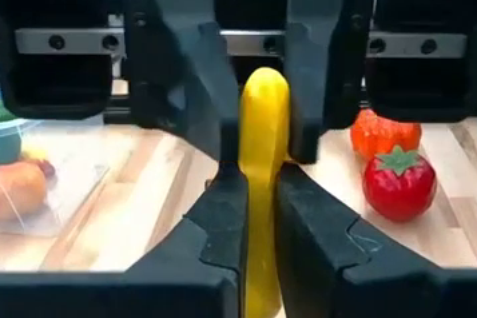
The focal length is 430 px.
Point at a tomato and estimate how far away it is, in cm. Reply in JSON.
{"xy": [398, 181], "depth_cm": 40.4}
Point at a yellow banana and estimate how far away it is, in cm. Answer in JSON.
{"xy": [265, 100], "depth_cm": 9.6}
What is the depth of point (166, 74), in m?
0.14
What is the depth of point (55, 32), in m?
0.16
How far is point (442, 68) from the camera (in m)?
0.17
